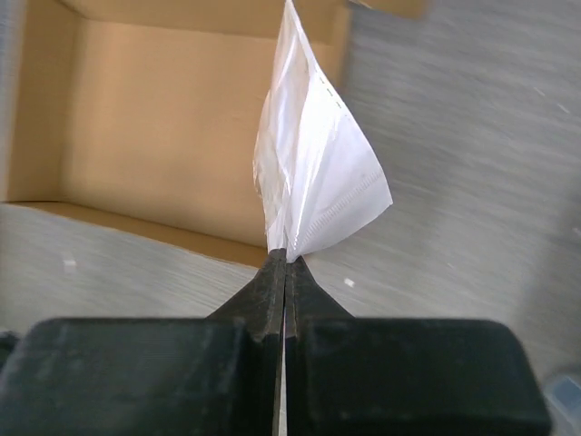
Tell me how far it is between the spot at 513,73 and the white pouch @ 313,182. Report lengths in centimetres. 23.2 centimetres
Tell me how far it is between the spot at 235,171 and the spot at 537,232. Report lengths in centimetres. 24.4 centimetres
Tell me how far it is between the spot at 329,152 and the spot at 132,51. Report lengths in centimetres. 29.3 centimetres
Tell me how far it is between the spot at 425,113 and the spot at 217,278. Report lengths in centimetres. 22.3 centimetres
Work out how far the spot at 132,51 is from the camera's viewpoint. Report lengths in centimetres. 32.7 centimetres
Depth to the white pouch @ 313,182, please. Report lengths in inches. 4.8 inches
